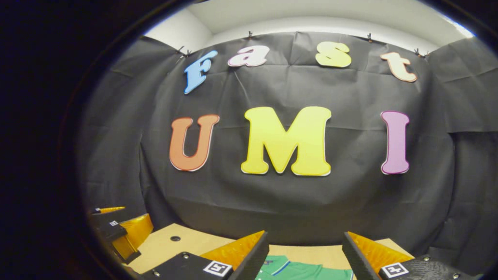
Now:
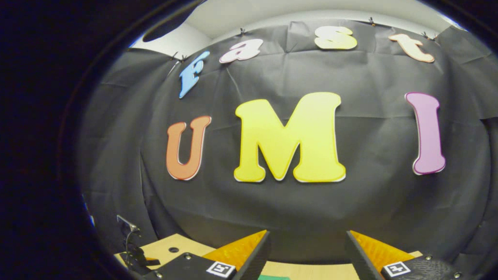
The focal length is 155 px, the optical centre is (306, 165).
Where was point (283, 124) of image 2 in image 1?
[285, 129]
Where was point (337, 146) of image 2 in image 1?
[325, 149]
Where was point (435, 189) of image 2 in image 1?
[401, 186]
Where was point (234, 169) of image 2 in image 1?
[241, 163]
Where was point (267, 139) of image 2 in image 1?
[271, 140]
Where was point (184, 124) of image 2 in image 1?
[190, 120]
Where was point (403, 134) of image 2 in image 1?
[375, 143]
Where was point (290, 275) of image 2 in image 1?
[286, 254]
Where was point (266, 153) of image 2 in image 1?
[270, 151]
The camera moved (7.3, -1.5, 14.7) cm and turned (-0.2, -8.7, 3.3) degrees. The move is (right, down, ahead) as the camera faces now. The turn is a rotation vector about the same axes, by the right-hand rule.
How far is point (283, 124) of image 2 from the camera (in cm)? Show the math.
Match in image 1: (285, 129)
Lens distortion: too large to triangulate
Depth ≈ 50.5 cm
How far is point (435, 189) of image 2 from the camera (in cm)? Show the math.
Match in image 1: (401, 186)
Lens distortion: too large to triangulate
Depth ≈ 41.7 cm
